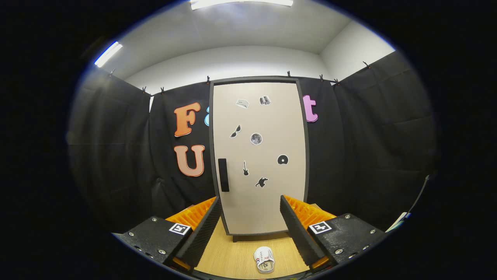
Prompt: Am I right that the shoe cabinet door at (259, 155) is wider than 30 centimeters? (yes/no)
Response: Yes

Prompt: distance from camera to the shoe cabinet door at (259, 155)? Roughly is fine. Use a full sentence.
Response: The distance between the lens and the shoe cabinet door at (259, 155) is 48 centimeters.

